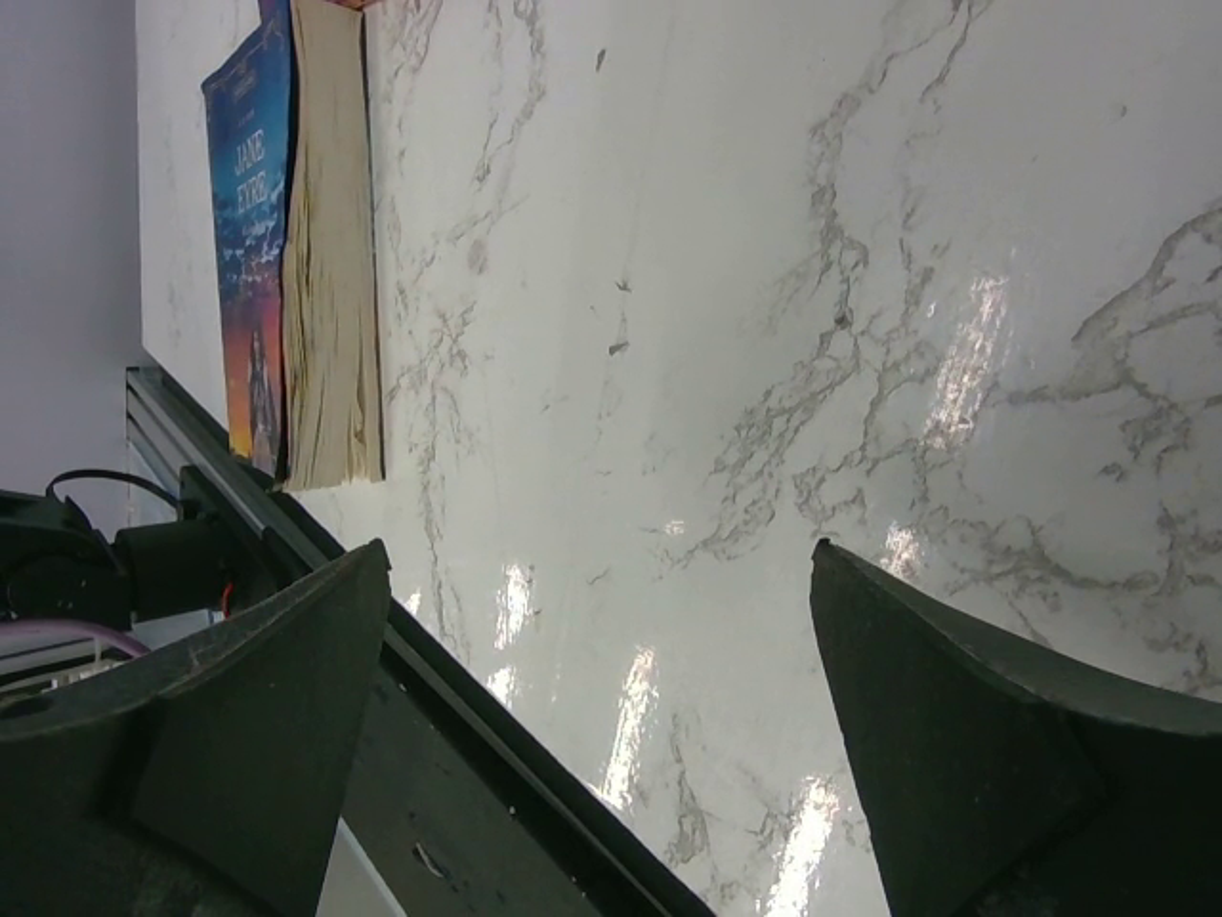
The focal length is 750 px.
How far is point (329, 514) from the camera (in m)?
0.405
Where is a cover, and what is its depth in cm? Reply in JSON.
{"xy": [249, 94], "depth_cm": 35.5}
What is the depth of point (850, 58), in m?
0.170
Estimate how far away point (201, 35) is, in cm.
47.8
